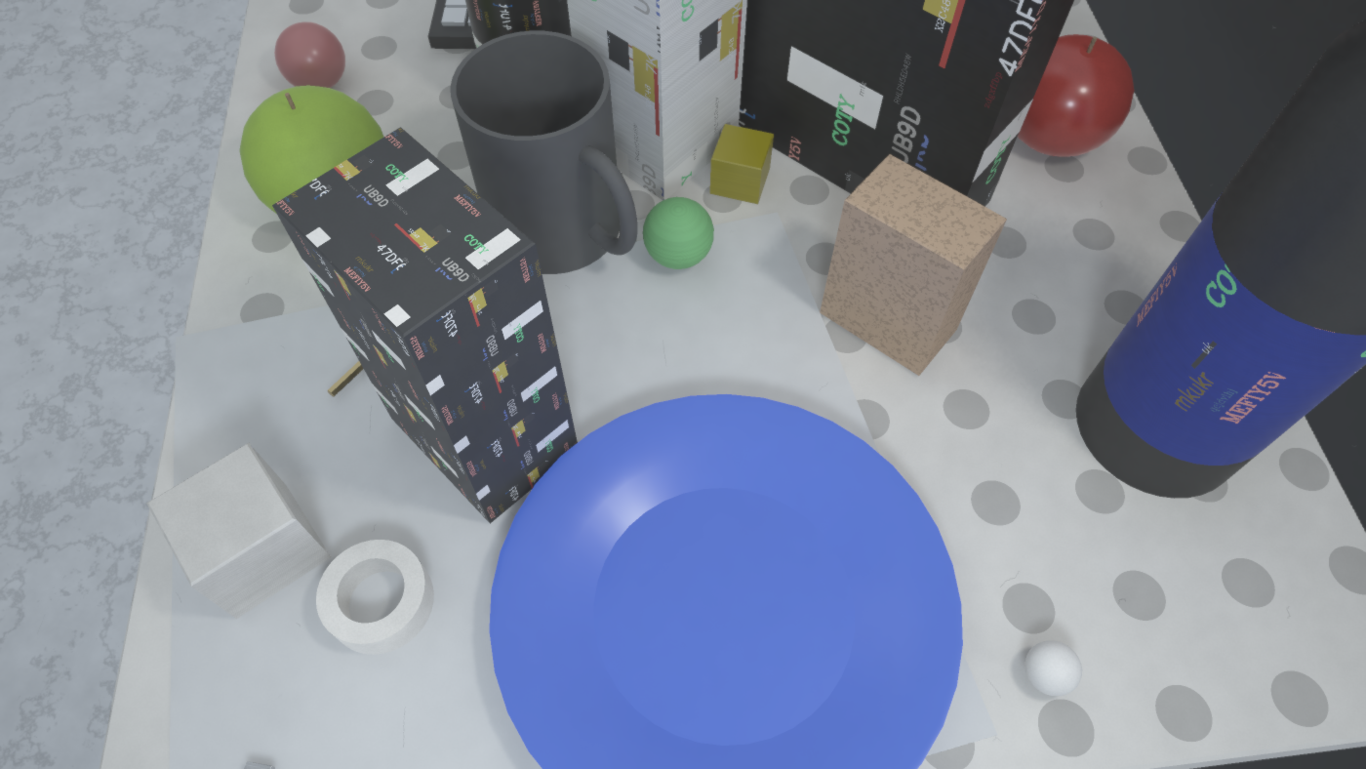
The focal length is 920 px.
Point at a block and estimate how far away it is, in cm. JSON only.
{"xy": [741, 163], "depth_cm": 57.0}
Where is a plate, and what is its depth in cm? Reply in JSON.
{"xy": [725, 598], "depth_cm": 45.7}
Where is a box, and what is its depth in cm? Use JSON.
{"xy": [907, 262], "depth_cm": 46.6}
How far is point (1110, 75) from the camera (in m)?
0.562
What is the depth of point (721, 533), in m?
0.474
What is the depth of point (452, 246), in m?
0.351
